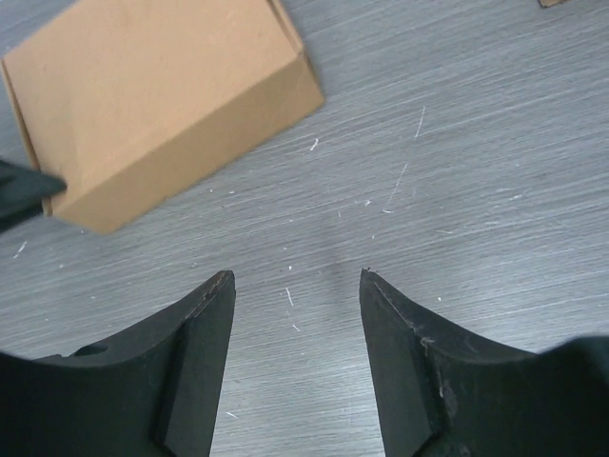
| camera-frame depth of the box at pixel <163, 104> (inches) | 12.0 |
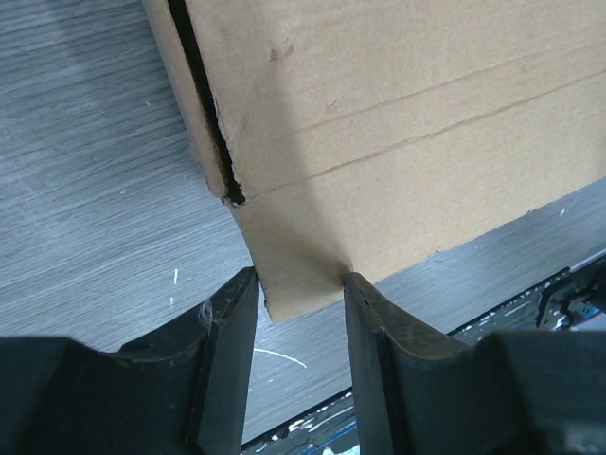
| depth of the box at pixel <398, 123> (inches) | 5.1 |
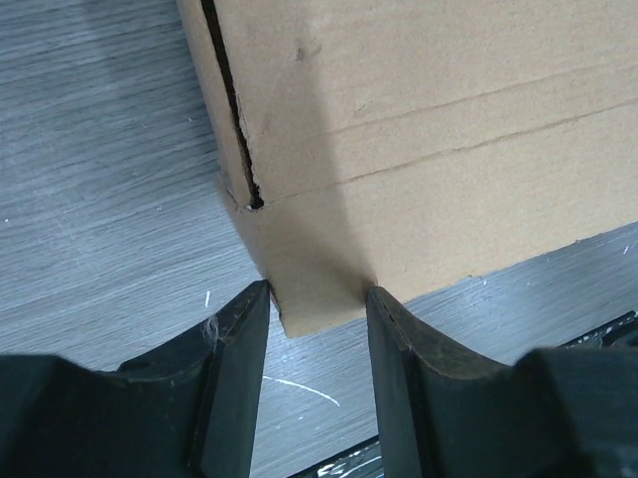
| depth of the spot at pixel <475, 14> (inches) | 4.6 |
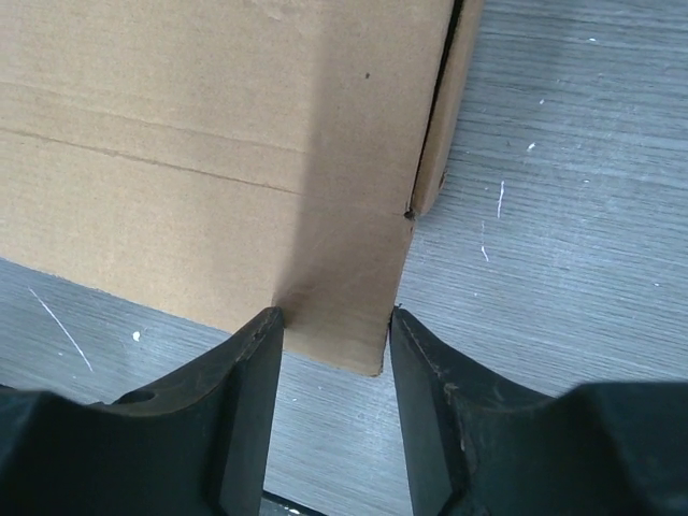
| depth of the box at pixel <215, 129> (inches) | 5.3 |
